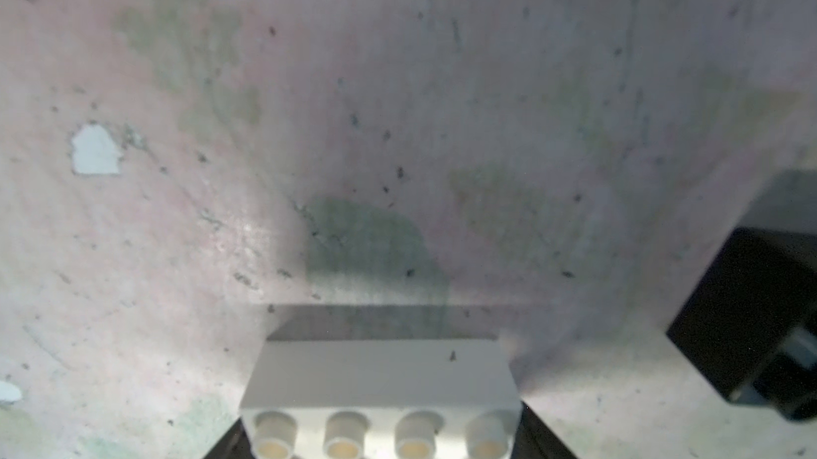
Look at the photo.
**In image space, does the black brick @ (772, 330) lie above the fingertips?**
yes

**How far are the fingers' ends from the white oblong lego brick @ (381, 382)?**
about 2.2cm

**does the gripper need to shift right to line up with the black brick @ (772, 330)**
yes

